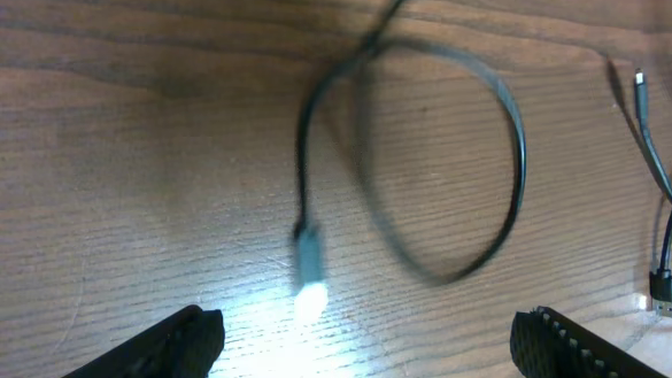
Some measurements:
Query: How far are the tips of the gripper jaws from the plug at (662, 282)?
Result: approx. 27.9 cm
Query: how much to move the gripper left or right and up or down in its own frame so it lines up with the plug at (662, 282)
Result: right by 21.5 cm, then down by 10.3 cm
